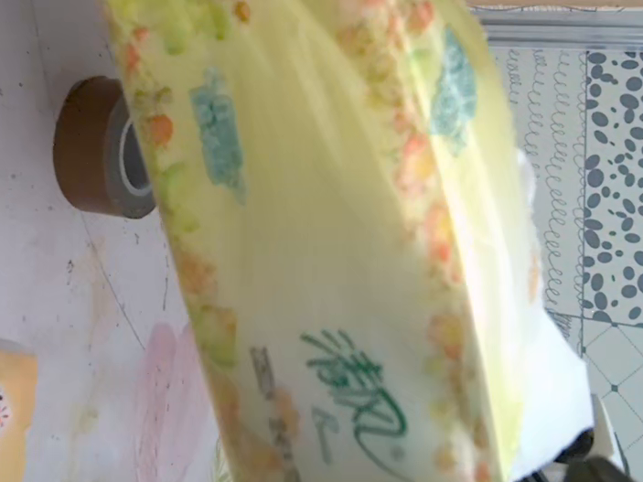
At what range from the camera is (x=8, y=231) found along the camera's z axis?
228 mm

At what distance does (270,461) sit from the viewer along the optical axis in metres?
0.099

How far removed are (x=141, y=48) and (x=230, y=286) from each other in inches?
1.35

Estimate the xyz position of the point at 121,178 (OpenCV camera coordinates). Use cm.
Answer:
(-8.4, -2.5, 25.0)

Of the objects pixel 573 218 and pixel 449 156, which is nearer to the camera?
pixel 449 156

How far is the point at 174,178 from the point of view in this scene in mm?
87

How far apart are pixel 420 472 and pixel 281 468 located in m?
0.021

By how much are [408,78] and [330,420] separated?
0.156 ft

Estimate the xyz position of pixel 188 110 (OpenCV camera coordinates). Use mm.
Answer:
(-19, -17, 83)

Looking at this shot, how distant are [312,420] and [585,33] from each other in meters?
0.804

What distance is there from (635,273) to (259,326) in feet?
2.199

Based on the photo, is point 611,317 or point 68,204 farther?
point 611,317

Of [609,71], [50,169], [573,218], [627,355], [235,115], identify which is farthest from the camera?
[609,71]

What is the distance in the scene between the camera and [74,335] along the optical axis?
10.90 inches

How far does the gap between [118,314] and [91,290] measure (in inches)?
1.14

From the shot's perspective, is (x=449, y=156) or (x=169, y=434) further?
(x=169, y=434)

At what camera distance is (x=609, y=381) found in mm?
646

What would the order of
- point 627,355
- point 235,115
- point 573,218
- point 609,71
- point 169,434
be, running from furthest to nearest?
point 609,71
point 573,218
point 627,355
point 169,434
point 235,115

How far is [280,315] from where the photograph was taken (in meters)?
0.090

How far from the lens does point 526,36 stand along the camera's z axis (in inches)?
31.30

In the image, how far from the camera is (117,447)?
1.071ft

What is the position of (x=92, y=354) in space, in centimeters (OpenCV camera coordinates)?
(-10.9, 4.9, 29.2)

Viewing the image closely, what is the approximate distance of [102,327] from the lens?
297 millimetres
